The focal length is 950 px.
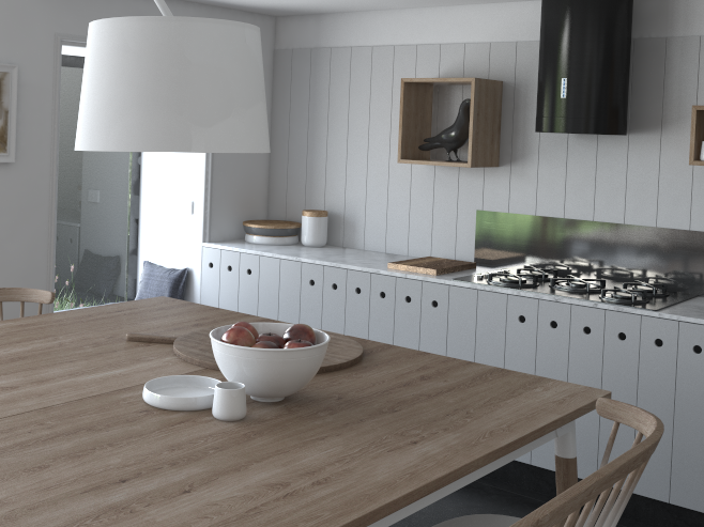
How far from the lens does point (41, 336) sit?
120 inches

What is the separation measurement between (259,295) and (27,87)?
5.65 feet

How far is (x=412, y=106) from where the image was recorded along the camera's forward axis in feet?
16.6

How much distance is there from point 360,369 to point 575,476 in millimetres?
663

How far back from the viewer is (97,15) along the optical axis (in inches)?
187

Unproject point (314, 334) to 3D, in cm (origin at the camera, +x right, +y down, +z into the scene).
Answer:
(-10, 19, 256)

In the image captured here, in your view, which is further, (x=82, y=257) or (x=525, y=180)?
(x=82, y=257)

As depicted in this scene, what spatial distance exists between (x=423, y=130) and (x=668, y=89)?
1.30 m

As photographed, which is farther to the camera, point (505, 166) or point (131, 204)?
point (131, 204)

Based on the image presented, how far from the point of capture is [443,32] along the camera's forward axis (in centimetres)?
514

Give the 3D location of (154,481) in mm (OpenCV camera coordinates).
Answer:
(-389, 429, 1905)

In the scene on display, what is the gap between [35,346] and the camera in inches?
115

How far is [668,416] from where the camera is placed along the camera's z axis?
13.2 feet

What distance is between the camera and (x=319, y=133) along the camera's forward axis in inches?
225

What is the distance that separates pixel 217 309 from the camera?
3.63 meters

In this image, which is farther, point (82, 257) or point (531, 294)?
point (82, 257)

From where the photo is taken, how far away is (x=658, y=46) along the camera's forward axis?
14.6 ft

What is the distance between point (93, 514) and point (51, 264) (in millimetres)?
3199

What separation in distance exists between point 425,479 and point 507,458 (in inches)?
19.1

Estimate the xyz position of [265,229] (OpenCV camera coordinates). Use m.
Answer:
(-0.51, -0.20, 5.57)

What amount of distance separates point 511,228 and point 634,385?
3.87 ft

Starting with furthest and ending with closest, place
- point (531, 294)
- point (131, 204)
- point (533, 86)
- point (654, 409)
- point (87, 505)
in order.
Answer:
1. point (131, 204)
2. point (533, 86)
3. point (531, 294)
4. point (654, 409)
5. point (87, 505)

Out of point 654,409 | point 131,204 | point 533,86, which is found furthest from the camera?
point 131,204
